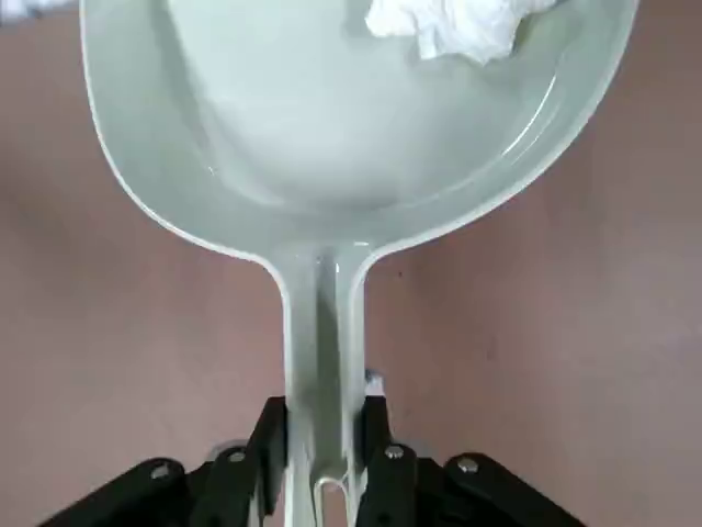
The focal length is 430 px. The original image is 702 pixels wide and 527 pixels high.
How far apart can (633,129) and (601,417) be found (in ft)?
0.76

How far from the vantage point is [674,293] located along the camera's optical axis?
33.1 cm

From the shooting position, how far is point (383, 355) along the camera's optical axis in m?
0.37

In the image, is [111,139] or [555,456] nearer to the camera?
[111,139]

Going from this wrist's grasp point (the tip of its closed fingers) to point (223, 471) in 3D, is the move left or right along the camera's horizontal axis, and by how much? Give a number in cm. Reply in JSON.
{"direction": "left", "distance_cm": 2.3}

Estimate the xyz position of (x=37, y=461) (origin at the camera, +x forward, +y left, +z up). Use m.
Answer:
(0.416, 0.311, -0.194)

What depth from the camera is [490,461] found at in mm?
103

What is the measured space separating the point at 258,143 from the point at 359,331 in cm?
11.3

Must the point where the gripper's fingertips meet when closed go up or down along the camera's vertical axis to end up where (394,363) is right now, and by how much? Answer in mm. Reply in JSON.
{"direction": "down", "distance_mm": 30}

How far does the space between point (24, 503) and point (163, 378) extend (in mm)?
200

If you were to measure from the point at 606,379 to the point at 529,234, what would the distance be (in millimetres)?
133

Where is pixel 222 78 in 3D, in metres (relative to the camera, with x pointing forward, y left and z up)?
(0.211, 0.065, 0.093)

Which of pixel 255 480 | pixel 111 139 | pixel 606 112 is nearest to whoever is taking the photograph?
pixel 255 480

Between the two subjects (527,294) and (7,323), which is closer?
(527,294)

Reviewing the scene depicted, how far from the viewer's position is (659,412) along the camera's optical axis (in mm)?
337

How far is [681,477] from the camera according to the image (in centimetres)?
33.7

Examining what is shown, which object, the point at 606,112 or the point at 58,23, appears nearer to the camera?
the point at 606,112

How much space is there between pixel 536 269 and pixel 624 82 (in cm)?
15.9

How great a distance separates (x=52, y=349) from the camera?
40.9 cm

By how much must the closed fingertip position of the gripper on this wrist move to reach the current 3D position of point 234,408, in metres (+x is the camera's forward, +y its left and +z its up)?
(0.230, 0.099, -0.076)

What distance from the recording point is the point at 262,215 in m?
0.19

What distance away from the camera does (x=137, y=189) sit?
6.67 inches

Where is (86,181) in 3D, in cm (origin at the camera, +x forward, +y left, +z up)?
(39.7, 25.1, 7.9)

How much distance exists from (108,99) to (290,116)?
7.9 centimetres

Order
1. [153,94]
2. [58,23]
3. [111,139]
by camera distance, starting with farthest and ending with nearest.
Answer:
1. [58,23]
2. [153,94]
3. [111,139]

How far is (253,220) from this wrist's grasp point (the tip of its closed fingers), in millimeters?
88

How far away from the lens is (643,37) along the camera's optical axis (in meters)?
0.33
